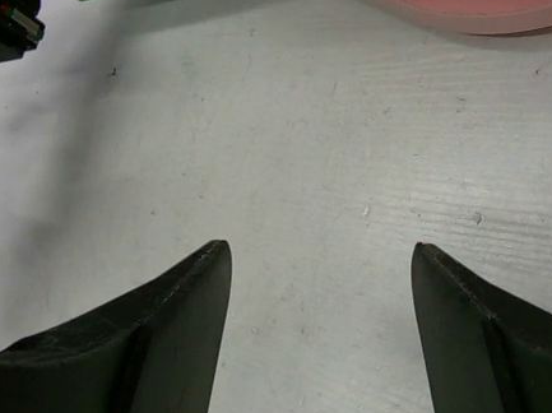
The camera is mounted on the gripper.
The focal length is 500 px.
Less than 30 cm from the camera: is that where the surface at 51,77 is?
No.
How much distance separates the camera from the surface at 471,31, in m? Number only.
0.208
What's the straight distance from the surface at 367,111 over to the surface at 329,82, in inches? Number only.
1.2
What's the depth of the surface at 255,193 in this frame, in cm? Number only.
28.3
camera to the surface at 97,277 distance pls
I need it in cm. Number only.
35.2
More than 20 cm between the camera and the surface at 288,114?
Yes.
